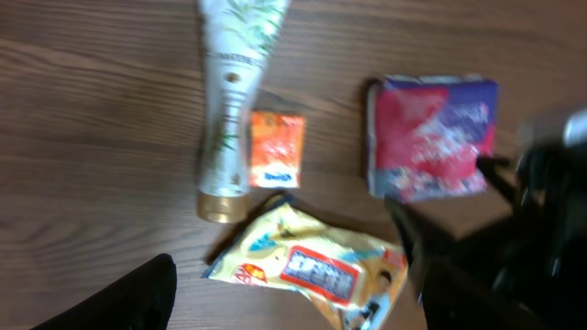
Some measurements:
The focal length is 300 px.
Operator: Could you estimate the x, y, z coordinates of the Pantene tube relative to the camera? I'd like them in cm, and the axes are x right, y down, z forward.
Robot: [-4.3, -11.8, 24.3]
Operator: If the gripper had to move its fingertip point to the small orange sachet, what x, y, z displacement in cm along the camera axes (x right, y down, z forward) would that be?
Robot: [-1.6, -6.9, 18.7]
